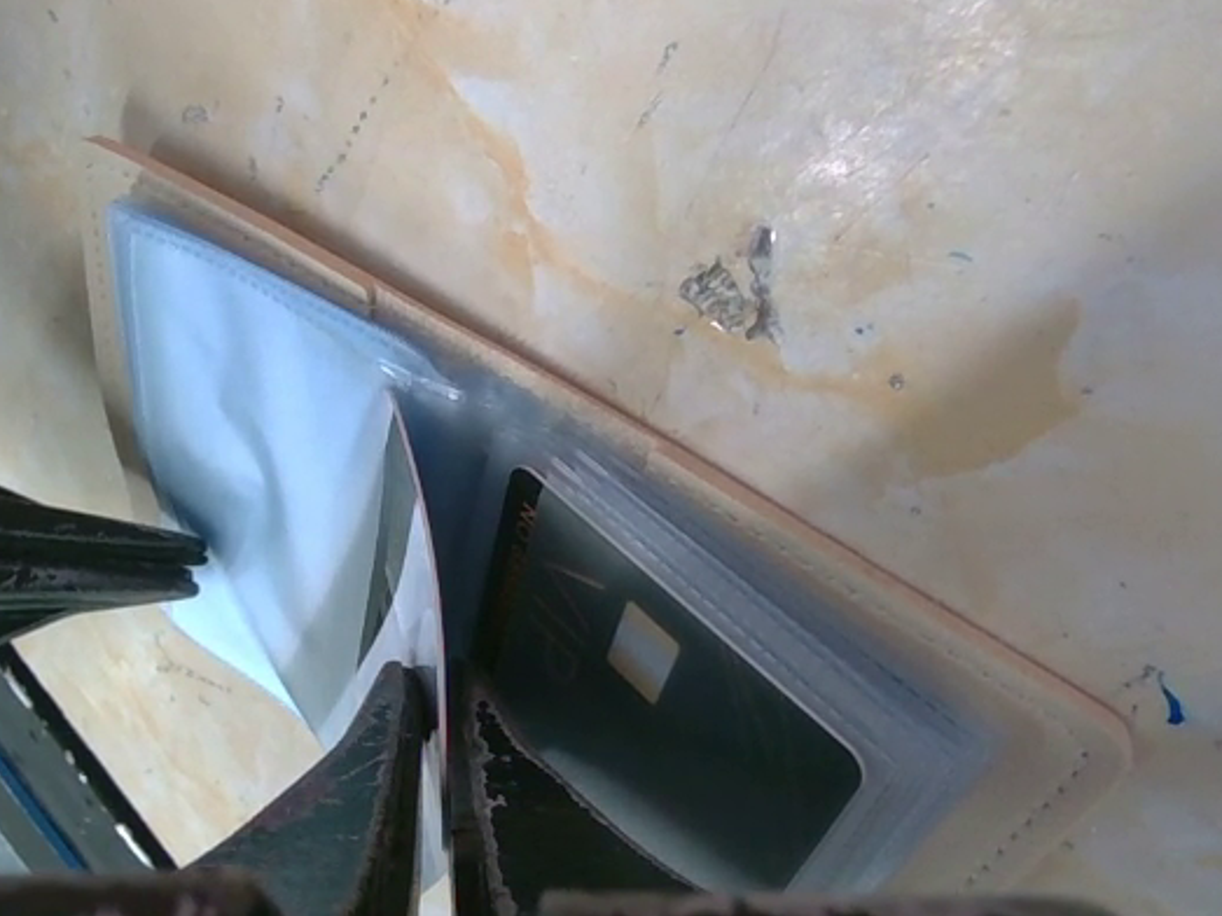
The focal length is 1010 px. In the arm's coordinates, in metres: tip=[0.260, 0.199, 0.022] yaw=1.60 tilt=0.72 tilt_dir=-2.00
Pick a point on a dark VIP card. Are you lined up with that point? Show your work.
Dark VIP card: at (699, 755)
Spot straight below the gripper: (490, 640)
Error right in the picture ≈ 0.041 m
Error up in the picture ≈ 0.012 m (measured in the arm's xy plane; from this camera angle, the point appears below the landing spot)
Picture right, in the arm's axes = (cos(yaw), sin(yaw)) = (cos(1.60), sin(1.60)) = (-0.029, 1.000)
Picture up, in the arm's axes = (-sin(yaw), cos(yaw)) = (-1.000, -0.029)
Move = error right × picture right + error up × picture up = 0.041 × (-0.029, 1.000) + 0.012 × (-1.000, -0.029) = (-0.013, 0.041) m
New position = tip + move = (0.260, 0.199) + (-0.013, 0.041) = (0.247, 0.240) m
Length of the move = √((-0.013)² + 0.041²) = 0.043 m
Lined up (within 0.02 m)? 0.043 ≥ 0.02, so no
